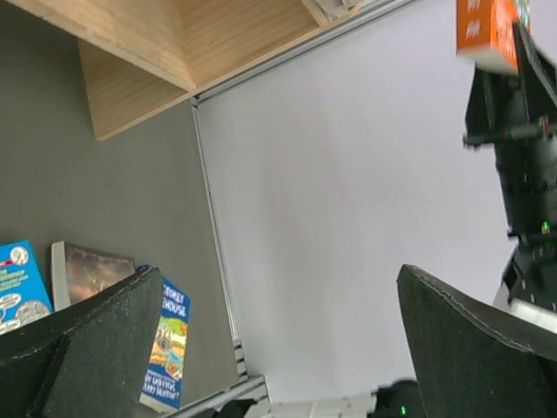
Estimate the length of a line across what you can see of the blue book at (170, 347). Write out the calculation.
True span ~ 20.0 cm
Edges: (158, 410), (181, 291)
Apparent span = sqrt((181 - 158)**2 + (410 - 291)**2) = 121 px
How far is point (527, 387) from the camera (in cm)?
6.8
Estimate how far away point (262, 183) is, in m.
0.998
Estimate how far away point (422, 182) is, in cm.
84.4
